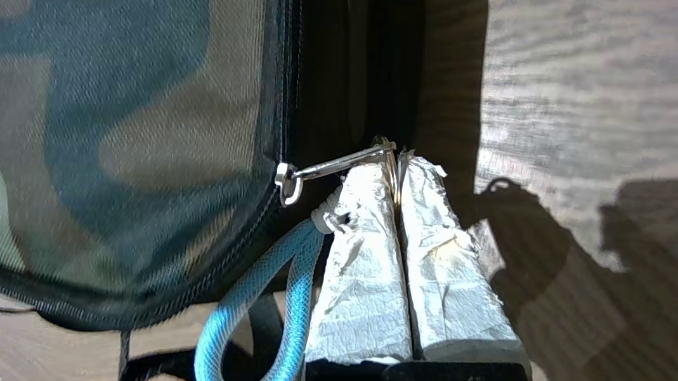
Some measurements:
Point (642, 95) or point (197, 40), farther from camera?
Of point (642, 95) and point (197, 40), the more remote from the camera is point (642, 95).
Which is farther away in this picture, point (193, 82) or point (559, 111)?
As for point (193, 82) and point (559, 111), the farther away is point (559, 111).
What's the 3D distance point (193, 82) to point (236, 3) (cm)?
Taking depth into account, point (193, 82) and point (236, 3) are 2.6 cm apart.
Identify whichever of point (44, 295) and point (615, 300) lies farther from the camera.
In this photo, of point (44, 295) and point (615, 300), the more distant one is point (615, 300).
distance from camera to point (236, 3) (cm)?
From the lens, point (236, 3) is about 11.6 cm away.
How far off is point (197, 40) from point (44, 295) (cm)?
Measured point to point, point (44, 295) and point (197, 40) are 11.5 cm apart.
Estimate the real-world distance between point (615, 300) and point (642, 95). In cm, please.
Going straight from point (615, 300) to point (642, 95) covers 10.6 cm.
